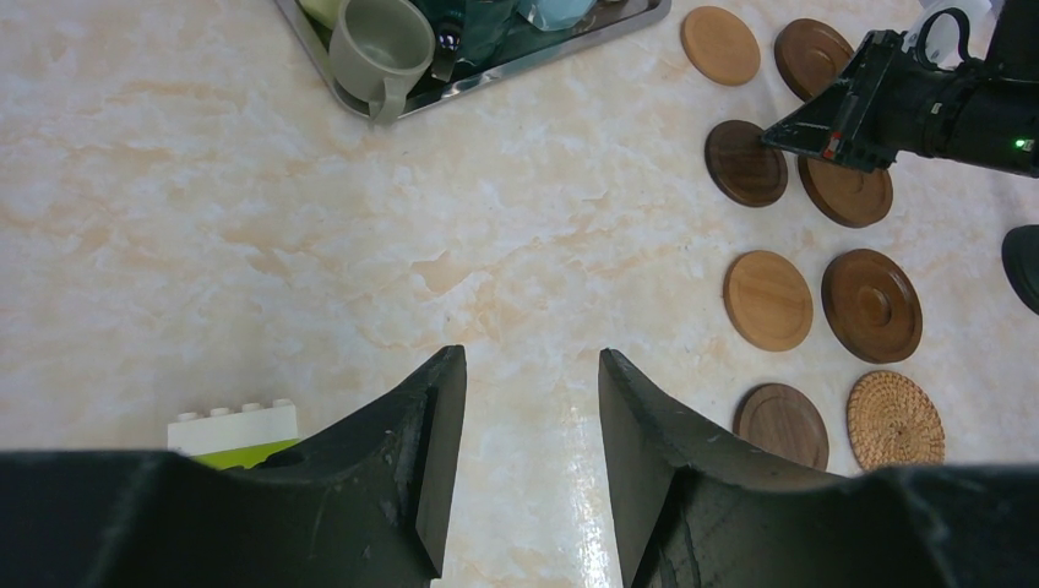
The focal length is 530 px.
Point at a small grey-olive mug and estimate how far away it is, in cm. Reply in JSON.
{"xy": [391, 23], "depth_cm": 36.8}
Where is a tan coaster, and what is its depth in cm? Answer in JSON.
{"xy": [896, 431], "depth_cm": 46.0}
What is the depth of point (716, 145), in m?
0.490
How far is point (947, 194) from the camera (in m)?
0.581
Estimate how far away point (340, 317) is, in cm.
35.1
